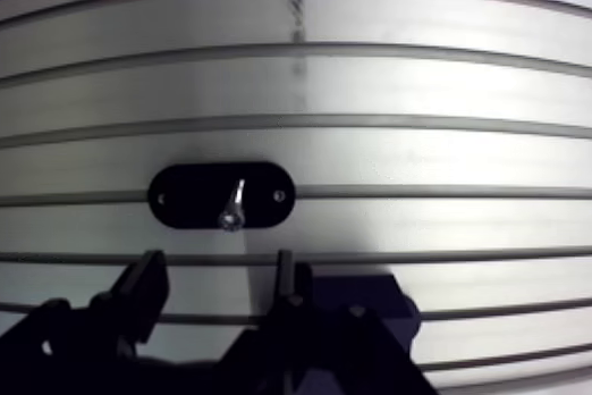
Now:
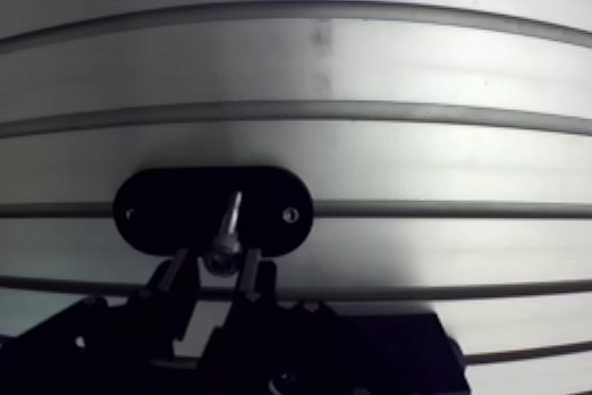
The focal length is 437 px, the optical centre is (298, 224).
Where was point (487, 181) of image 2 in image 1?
[426, 169]
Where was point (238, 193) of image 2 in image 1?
[241, 180]
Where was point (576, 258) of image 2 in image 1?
[508, 230]
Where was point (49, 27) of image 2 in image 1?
[97, 58]
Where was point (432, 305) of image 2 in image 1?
[390, 268]
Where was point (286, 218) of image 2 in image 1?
[276, 198]
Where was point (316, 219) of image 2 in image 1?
[298, 200]
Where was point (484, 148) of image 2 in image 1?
[423, 145]
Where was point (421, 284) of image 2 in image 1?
[380, 250]
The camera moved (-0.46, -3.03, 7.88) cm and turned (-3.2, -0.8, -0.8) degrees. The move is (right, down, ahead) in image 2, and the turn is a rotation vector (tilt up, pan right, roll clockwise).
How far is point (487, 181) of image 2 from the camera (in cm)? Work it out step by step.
Match in image 1: (426, 169)
Lens distortion: too large to triangulate
Depth ≈ 21.3 cm
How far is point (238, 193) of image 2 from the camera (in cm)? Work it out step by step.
Match in image 1: (241, 180)
Lens distortion: small
With the camera's turn undone = (241, 180) rotated by (3.2, 0.8, 0.8) degrees = (248, 155)
Shift in y = 155 − 193 = -38 px
Pixels from centre = 155 − 224 = -69 px
Depth = (focal length × move down − pixels from centre × move ahead) / shift = (437 × (-3.03) − (-69) × 7.88) / (-38) = (-1324.11 − (-543.72)) / (-38) = -780.39 / (-38) = 20.5 cm
